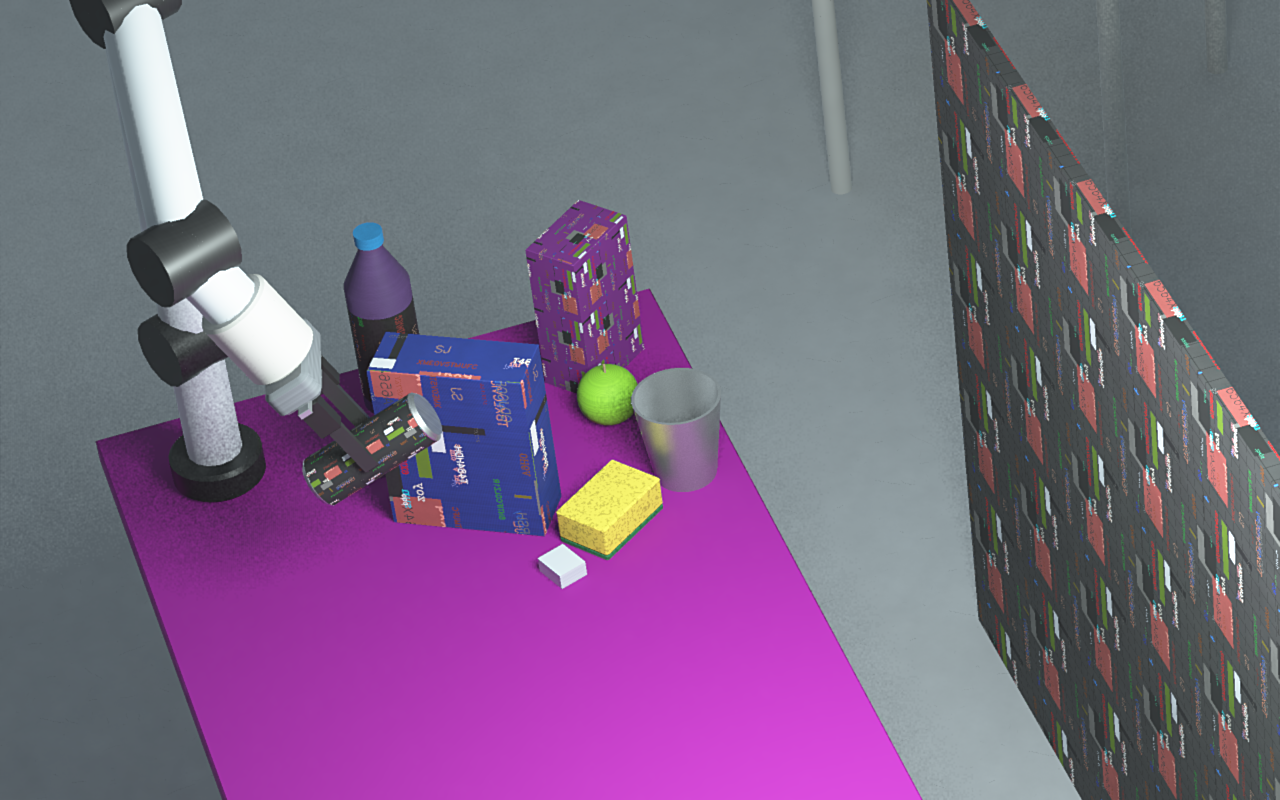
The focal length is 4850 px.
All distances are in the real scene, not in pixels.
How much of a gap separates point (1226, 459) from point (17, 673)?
5.897 ft

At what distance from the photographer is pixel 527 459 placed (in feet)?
15.649

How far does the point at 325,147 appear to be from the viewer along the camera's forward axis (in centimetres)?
643.8

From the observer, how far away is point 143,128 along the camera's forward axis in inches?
177.74

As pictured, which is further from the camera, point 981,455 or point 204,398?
point 981,455

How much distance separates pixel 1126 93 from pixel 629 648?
188.7 centimetres

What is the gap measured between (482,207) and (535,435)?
5.104 feet

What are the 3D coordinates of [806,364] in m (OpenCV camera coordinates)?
(0.205, -0.044, 5.970)

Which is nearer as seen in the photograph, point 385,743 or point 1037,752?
point 385,743

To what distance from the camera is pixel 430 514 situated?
485.2cm

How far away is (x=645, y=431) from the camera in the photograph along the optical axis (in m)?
4.819

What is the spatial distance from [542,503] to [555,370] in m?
0.230

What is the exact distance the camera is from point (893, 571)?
5652mm

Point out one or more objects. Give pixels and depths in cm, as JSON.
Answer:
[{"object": "sponge", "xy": [610, 510], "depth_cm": 478.9}, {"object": "cup", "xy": [680, 426], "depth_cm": 479.2}]

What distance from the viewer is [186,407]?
15.999 feet

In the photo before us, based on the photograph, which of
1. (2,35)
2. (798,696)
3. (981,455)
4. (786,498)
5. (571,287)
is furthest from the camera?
(2,35)

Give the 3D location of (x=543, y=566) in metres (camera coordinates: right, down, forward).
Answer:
(-0.095, 0.164, 4.778)

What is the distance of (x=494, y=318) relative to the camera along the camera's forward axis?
20.043 ft
